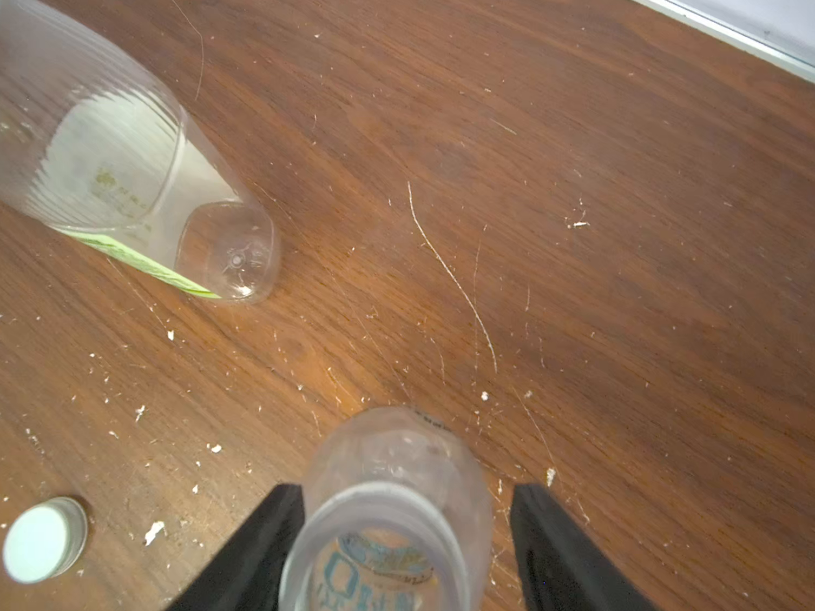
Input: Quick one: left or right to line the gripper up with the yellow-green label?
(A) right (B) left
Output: (B) left
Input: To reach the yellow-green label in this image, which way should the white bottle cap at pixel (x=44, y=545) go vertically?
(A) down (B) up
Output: (B) up
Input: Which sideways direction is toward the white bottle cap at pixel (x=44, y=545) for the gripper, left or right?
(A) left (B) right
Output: (A) left
